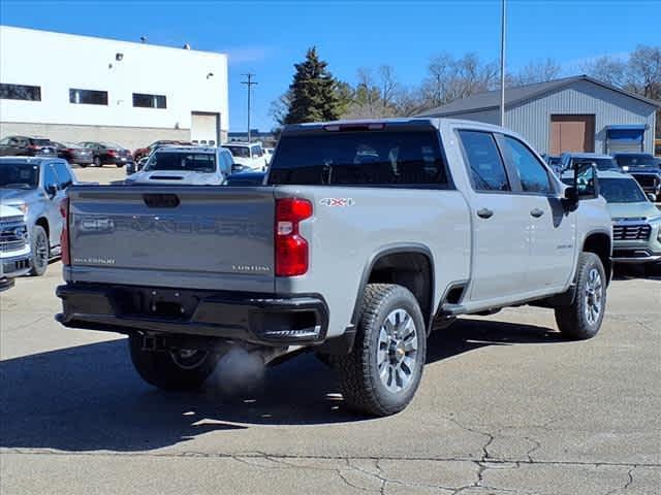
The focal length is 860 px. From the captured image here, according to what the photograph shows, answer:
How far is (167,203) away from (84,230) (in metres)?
0.78

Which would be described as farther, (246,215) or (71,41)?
(71,41)

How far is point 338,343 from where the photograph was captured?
546cm

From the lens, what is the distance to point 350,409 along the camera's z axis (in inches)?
235

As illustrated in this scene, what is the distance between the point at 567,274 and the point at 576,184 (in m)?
0.87

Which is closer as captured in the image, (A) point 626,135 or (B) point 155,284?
(B) point 155,284

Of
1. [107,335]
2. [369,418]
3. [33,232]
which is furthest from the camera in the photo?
[33,232]

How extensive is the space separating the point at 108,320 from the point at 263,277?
126 cm

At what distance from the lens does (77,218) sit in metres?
5.95

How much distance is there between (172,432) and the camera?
19.1 feet

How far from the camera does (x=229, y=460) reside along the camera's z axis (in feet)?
17.1

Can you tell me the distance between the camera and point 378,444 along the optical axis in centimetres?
545

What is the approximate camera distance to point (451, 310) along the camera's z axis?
6.57 meters

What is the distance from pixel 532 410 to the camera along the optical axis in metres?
6.21

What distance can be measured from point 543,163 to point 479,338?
196 centimetres

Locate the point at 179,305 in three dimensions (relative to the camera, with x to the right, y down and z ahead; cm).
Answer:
(-97, 37, 552)

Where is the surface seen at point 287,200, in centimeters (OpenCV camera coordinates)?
(-25, -28, 508)

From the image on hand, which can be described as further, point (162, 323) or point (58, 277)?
point (58, 277)

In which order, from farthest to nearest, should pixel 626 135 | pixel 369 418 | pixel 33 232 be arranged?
pixel 626 135 → pixel 33 232 → pixel 369 418

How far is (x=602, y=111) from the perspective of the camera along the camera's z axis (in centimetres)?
5169

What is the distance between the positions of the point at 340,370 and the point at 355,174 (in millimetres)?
2011

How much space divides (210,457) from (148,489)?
584 millimetres

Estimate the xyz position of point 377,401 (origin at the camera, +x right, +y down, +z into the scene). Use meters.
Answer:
(0.32, 1.04, 5.80)
